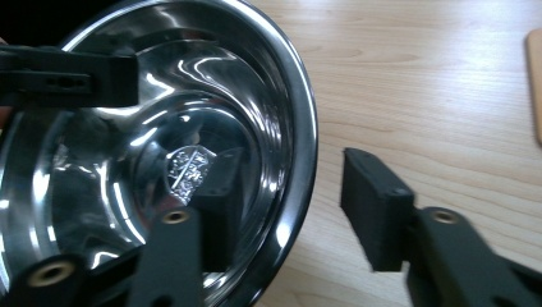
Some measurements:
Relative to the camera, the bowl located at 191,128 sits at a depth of 15.9 cm.
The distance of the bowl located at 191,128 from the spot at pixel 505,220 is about 18.0 cm.
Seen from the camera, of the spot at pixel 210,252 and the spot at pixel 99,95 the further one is the spot at pixel 99,95.
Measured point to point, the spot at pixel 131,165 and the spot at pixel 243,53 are 9.1 cm apart.
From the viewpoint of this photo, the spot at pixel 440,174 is 17.3 cm away.
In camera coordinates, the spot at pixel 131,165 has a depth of 15.7 cm.
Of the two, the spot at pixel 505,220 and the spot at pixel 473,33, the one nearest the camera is the spot at pixel 505,220.
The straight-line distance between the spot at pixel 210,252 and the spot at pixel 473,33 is 30.1 cm.
